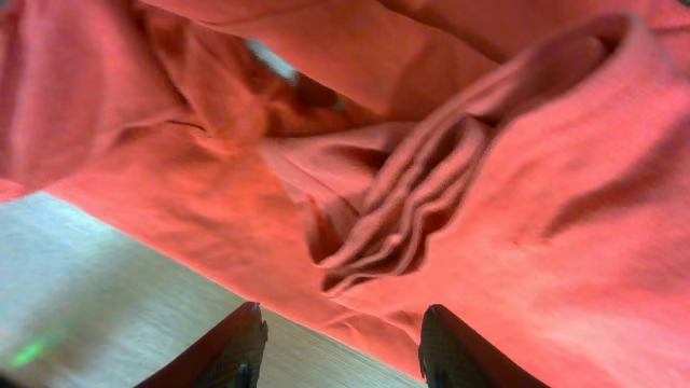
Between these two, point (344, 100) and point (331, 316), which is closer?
point (344, 100)

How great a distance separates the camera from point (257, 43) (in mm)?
156

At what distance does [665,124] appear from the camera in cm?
10.9

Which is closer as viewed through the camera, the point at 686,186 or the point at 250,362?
the point at 250,362

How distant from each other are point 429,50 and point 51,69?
0.162 metres

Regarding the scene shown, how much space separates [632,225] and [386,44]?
0.107m

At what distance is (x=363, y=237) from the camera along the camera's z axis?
154 millimetres

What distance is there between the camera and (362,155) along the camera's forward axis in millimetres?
139

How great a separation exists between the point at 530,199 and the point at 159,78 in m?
0.165

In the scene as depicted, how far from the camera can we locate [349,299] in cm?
17.1

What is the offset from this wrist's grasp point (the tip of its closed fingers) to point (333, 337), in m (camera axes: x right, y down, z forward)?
(-0.004, 0.048, 0.105)

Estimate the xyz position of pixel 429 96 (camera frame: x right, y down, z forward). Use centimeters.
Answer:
(3.3, -3.6, 13.1)

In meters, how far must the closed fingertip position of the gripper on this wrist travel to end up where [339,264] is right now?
0.073

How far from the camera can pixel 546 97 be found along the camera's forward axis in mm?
105

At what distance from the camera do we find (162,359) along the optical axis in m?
0.264

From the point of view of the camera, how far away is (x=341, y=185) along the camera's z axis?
154 mm

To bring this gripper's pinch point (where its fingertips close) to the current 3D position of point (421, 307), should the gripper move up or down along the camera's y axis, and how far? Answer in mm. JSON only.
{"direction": "down", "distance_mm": 24}

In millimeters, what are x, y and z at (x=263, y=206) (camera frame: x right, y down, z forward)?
(-41, 7, 185)

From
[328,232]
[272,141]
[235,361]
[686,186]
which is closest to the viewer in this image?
[235,361]

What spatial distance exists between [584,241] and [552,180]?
28 mm

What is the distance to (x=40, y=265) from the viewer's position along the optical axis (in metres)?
0.266

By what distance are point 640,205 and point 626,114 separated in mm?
32

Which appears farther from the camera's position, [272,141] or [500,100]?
[272,141]

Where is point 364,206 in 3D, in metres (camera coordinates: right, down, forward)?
(0.010, 0.006, 0.150)

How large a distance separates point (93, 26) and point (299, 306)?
0.166 m

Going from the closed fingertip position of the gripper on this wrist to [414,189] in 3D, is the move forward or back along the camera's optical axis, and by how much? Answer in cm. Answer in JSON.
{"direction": "forward", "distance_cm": 3.8}

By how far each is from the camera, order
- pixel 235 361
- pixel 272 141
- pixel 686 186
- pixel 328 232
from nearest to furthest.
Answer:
pixel 235 361
pixel 686 186
pixel 272 141
pixel 328 232
